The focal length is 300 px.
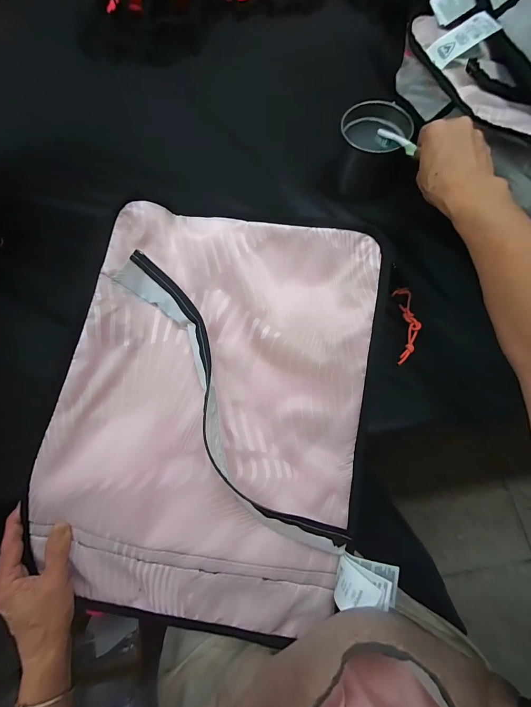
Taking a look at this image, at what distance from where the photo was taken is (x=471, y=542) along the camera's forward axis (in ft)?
3.265

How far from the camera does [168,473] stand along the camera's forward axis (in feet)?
1.135

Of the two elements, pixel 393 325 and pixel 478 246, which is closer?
pixel 478 246

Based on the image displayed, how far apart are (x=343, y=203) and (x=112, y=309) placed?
15.78 inches

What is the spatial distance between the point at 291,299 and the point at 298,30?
2.246 ft

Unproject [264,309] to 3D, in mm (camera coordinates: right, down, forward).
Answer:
(-2, -57, 388)

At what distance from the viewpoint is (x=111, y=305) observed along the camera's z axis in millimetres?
362

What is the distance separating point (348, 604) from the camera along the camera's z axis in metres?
0.300

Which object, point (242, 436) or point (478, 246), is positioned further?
point (242, 436)

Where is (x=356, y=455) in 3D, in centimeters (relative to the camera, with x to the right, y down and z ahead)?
(11.1, 12.5, 36.6)

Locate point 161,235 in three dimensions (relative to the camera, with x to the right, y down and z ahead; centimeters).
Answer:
(-14.1, -15.9, 40.7)

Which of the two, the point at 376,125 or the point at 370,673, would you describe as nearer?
the point at 370,673

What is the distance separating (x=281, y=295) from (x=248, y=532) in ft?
0.931

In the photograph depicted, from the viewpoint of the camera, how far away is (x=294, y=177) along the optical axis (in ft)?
1.729

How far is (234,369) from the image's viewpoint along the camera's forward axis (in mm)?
389

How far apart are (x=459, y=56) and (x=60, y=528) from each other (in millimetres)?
717

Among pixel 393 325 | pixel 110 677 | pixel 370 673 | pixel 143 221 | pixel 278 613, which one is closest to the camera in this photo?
pixel 370 673

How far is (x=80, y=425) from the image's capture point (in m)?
0.335

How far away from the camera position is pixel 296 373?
37.8cm

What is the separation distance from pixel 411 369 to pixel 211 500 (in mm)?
313

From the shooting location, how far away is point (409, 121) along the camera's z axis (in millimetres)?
440

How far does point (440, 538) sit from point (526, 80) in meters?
1.116

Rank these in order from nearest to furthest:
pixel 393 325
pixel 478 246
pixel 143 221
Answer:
pixel 478 246, pixel 143 221, pixel 393 325
